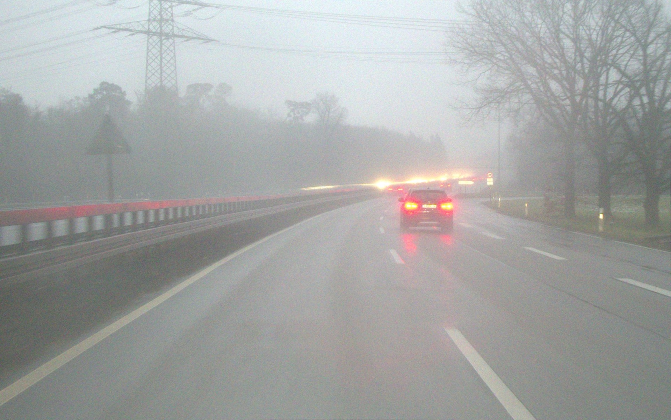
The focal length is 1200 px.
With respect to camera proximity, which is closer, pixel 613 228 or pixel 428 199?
pixel 428 199

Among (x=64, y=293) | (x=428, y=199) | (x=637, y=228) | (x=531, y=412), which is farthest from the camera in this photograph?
(x=637, y=228)

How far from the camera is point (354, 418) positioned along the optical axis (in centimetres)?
805

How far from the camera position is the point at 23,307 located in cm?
1457

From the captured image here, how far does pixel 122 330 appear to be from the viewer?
505 inches

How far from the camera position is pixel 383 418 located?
817 cm

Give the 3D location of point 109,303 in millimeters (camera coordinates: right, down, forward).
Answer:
(-2878, 1244, 15385)

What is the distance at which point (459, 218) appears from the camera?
4266cm

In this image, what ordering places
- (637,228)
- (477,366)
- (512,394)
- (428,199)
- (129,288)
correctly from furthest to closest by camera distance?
(637,228), (428,199), (129,288), (477,366), (512,394)

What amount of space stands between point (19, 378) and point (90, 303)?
5.36m

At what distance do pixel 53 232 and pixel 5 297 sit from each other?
9.29 feet

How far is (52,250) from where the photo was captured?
16.3m

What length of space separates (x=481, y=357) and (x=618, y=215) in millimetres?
37532

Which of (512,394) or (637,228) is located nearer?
(512,394)

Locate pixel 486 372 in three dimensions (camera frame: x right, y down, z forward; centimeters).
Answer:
(130, 140, 1013)

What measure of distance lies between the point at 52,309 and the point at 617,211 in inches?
1433

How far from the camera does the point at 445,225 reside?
4283 cm

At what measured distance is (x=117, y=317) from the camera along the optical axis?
13.8 m

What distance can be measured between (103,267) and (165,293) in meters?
2.13

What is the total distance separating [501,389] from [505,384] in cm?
37

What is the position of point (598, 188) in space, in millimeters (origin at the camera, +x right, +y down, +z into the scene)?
(10504, -687, 47453)

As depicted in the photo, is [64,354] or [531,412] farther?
[64,354]

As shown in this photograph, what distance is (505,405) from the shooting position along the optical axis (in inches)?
345
